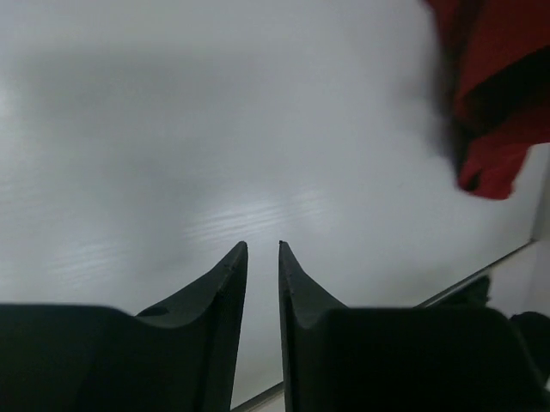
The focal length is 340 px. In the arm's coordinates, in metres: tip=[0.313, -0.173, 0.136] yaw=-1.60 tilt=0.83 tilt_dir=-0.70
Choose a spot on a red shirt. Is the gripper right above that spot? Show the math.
Red shirt: pixel (493, 95)
Spot straight below the gripper: (175, 195)
Gap right in the picture ≈ 0.341 m
Gap up in the picture ≈ 0.081 m
Picture right, in the arm's axes = (cos(yaw), sin(yaw)) = (cos(-1.60), sin(-1.60)) = (-0.029, -1.000)
Picture up, in the arm's axes = (-sin(yaw), cos(yaw)) = (1.000, -0.029)
Move = gap right × picture right + gap up × picture up = 0.341 × (-0.029, -1.000) + 0.081 × (1.000, -0.029) = (0.071, -0.343) m
New position = tip + move = (0.313, -0.173) + (0.071, -0.343) = (0.384, -0.516) m
Length of the move = √(0.071² + (-0.343)²) = 0.350 m
Lined up (within 0.02 m)? 0.350 ≥ 0.02, so no
